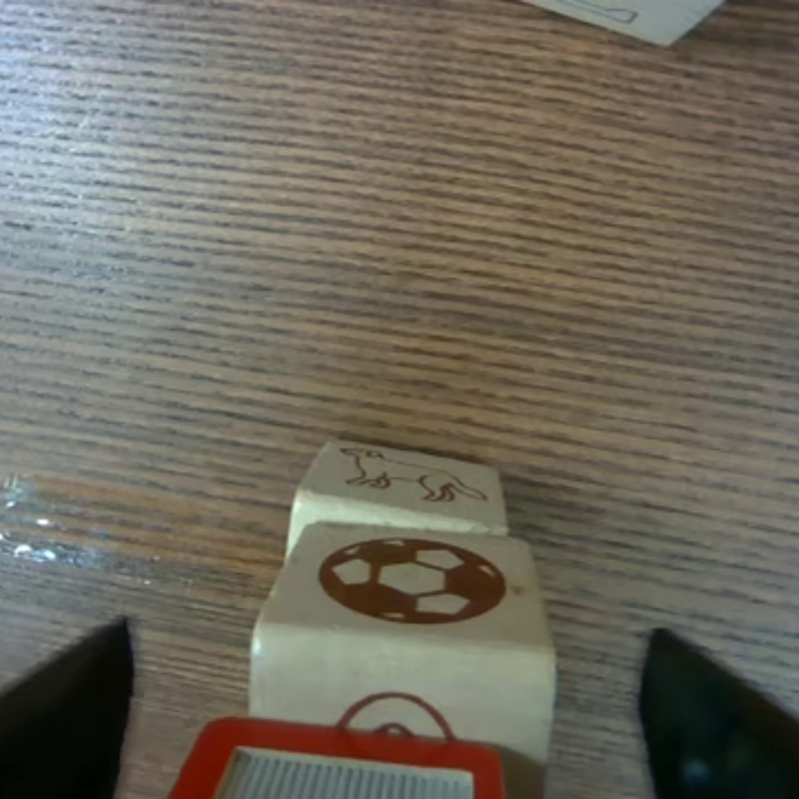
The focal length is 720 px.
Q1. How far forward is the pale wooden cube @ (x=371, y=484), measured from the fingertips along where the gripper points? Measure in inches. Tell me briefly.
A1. The approach depth from the fingertips to the pale wooden cube @ (x=371, y=484) is about 0.9 inches.

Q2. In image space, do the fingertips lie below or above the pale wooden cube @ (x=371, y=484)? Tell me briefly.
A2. In the image, the fingertips are below the pale wooden cube @ (x=371, y=484).

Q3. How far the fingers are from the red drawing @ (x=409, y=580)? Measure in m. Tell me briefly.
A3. Straight-line range from the fingertips to the red drawing @ (x=409, y=580): 0.016 metres.

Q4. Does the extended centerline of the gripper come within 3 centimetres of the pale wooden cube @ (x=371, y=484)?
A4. Yes.

